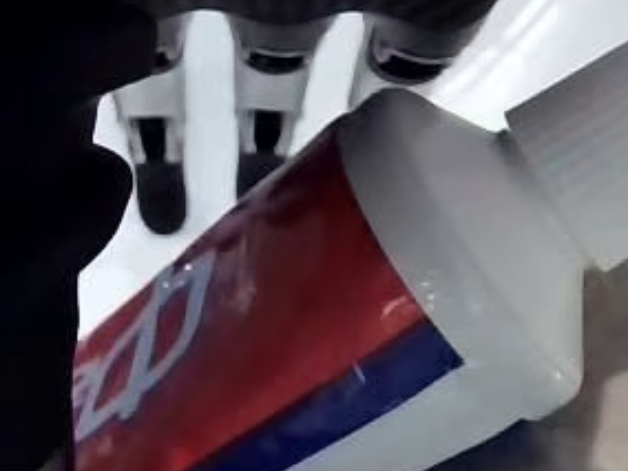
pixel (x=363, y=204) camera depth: 3.4 inches
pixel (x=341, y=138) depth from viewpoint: 3.5 inches
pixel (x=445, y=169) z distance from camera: 3.3 inches
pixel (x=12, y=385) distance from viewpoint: 2.5 inches
